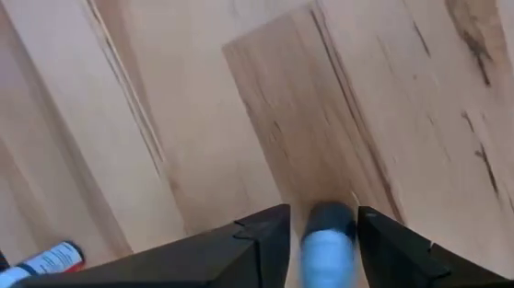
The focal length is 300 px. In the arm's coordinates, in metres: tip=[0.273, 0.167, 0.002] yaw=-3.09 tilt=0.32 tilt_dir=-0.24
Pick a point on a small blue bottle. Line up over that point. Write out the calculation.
Small blue bottle: at (327, 253)
Spot straight below the gripper: (328, 216)
Gap right in the image ≈ 0.005 m
Gap up in the image ≈ -0.003 m
Image right, in the arm's axes = (cos(yaw), sin(yaw)) = (cos(-3.09), sin(-3.09)) = (-0.999, -0.052)
Image up, in the arm's axes = (-sin(yaw), cos(yaw)) = (0.052, -0.999)
Move = gap right * image right + gap up * image up = 0.005 * (-0.999, -0.052) + (-0.003) * (0.052, -0.999) = (-0.005, 0.003) m
Goal = tip + move = (0.273, 0.167) + (-0.005, 0.003) = (0.268, 0.170) m
Distance to move = sqrt((-0.005)^2 + 0.003^2) = 0.006 m
Lined up already (within 0.02 m)? 0.006 < 0.02, so yes
